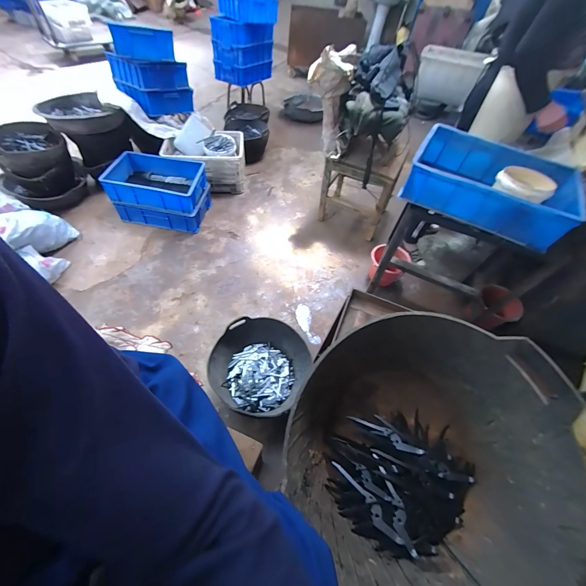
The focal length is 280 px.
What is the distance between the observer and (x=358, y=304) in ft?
2.595

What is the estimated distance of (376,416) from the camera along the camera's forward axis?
60.1 cm

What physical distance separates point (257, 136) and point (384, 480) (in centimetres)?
256.9

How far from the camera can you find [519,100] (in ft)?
3.738

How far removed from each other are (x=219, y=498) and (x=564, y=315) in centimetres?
158.7

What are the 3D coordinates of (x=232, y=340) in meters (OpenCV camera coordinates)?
(-0.278, 0.212, 1.237)

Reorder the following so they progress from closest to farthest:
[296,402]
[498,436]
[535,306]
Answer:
[296,402] < [498,436] < [535,306]

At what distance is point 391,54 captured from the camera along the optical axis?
134.2 cm

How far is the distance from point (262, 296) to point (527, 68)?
1451mm

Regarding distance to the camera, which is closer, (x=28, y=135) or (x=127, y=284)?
(x=127, y=284)

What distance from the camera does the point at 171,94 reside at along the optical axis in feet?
6.365

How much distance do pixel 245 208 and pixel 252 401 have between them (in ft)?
4.926

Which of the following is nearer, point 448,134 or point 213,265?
point 448,134

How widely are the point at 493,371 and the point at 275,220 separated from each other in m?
1.743

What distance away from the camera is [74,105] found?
74.18 inches

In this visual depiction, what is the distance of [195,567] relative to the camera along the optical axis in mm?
174

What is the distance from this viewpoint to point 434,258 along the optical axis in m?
1.926

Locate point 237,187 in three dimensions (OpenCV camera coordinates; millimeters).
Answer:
(-442, -824, 2125)

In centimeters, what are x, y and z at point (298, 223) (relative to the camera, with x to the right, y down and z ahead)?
(3.1, -50.2, 199.6)

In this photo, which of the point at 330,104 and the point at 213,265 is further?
the point at 213,265

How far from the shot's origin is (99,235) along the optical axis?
180.4 centimetres

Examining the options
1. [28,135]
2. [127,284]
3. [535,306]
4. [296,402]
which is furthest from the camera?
[28,135]

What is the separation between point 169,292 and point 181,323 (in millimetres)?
222
